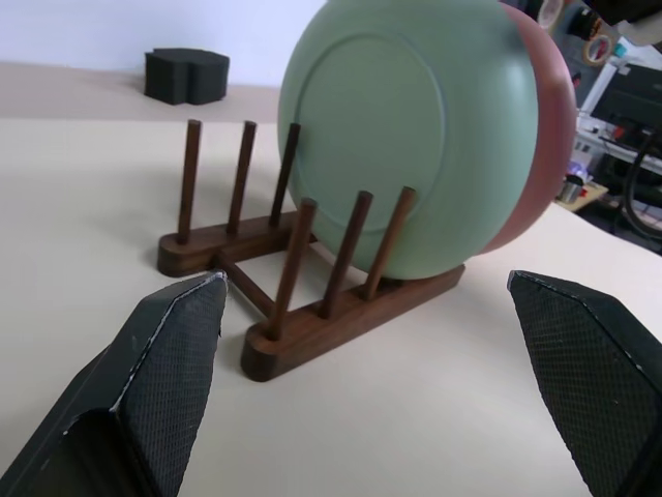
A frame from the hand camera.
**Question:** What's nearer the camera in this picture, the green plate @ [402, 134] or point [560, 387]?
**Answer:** point [560, 387]

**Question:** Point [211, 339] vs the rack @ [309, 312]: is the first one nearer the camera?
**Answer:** yes

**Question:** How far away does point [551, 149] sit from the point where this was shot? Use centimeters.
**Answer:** about 24.0 cm

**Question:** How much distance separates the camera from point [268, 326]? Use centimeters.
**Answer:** about 20.3 cm

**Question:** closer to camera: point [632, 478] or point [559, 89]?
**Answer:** point [632, 478]

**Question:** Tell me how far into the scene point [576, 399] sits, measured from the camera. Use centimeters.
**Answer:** about 7.6 cm

